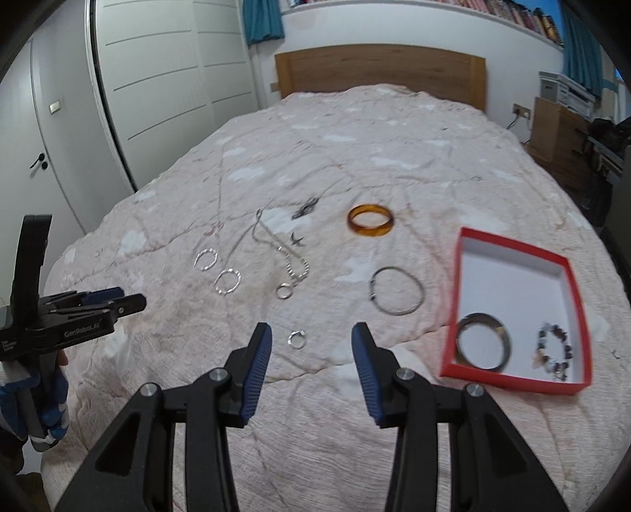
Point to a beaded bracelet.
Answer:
(553, 350)

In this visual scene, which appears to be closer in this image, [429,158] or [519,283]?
[519,283]

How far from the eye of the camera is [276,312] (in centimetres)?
27.6

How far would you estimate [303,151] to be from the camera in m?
0.650

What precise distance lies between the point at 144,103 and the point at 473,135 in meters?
1.581

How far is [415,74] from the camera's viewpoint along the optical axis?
45.53 inches

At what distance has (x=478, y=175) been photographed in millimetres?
495

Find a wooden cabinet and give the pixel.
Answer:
[560, 134]

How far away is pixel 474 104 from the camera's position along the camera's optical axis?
1116 millimetres

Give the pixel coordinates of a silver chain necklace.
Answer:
[289,260]

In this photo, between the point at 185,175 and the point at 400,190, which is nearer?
the point at 400,190

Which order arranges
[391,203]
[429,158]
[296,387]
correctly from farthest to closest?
1. [429,158]
2. [391,203]
3. [296,387]

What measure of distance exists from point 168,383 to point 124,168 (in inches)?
46.18

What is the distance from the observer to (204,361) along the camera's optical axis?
0.799 ft

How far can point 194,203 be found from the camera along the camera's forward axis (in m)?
0.497

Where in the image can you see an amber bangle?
(369, 220)

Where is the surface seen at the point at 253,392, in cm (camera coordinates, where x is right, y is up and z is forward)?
(-2.1, -4.6, 7.6)

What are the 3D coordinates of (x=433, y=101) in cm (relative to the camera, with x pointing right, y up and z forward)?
(68.0, 92.3, 100.1)

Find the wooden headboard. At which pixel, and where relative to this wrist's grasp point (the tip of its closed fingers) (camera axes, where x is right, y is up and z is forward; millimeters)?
(378, 71), offset (465, 1397, 1112)

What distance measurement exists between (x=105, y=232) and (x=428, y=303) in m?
0.785

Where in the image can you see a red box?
(512, 379)

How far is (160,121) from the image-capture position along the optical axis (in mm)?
964

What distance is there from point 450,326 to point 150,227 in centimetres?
57.9
